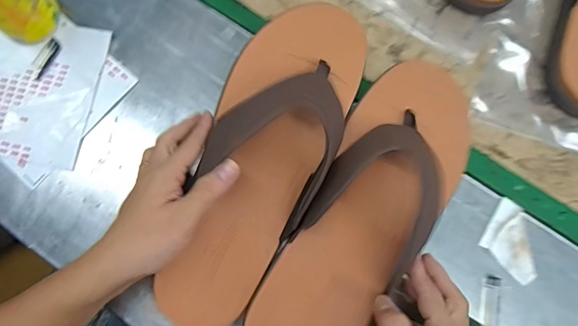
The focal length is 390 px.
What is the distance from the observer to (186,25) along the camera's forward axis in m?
0.399

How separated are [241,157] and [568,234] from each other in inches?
12.40

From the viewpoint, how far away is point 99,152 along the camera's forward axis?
36.9 centimetres

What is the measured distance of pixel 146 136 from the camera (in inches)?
14.80

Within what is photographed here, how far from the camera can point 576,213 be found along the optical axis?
0.390 meters

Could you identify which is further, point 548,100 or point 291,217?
point 548,100

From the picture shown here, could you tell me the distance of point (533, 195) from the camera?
0.392 metres

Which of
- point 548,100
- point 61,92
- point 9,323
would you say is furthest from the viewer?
point 548,100

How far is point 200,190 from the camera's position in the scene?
0.917 feet

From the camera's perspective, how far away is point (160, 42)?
0.395 metres

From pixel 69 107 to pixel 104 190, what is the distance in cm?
9.1

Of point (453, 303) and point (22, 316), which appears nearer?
point (22, 316)

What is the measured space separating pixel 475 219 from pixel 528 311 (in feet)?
0.300

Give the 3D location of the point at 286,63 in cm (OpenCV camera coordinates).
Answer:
(-0.4, -8.7, 34.6)

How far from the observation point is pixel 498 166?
15.58 inches

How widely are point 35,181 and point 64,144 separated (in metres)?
0.044

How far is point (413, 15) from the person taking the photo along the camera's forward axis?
0.420 m

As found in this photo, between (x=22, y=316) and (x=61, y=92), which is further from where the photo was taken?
(x=61, y=92)

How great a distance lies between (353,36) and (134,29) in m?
0.224

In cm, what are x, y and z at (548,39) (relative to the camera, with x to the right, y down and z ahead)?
(26.3, -12.5, 42.6)

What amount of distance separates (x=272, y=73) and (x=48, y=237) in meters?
0.262

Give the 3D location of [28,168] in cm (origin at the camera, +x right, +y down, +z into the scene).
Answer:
(-25.6, 0.5, 36.1)

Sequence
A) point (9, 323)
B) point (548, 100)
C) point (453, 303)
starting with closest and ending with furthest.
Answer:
point (9, 323)
point (453, 303)
point (548, 100)
